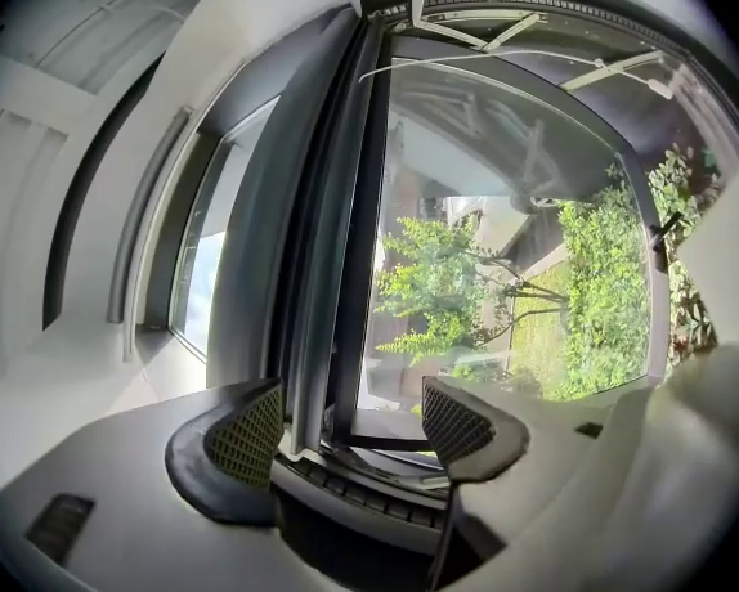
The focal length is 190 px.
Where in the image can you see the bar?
(328,251)

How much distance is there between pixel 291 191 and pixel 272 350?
0.121 m

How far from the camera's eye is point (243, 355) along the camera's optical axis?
0.117 m

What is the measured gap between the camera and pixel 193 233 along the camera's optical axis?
46.0cm

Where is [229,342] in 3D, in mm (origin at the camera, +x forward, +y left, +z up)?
(116, 97, -34)

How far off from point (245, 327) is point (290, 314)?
0.107 ft

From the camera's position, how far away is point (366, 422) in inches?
7.11

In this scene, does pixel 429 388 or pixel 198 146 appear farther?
pixel 198 146

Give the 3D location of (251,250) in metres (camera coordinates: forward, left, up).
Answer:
(0.122, 0.083, 0.032)

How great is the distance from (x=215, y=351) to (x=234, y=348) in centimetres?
1.9

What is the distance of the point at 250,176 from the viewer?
124 millimetres

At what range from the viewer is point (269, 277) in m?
0.125

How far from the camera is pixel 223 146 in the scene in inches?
18.72

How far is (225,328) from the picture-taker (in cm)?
11.7

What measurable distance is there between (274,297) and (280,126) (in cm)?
15.0

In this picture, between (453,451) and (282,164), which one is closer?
(453,451)

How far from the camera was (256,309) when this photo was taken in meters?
0.121

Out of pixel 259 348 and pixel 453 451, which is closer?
pixel 453 451
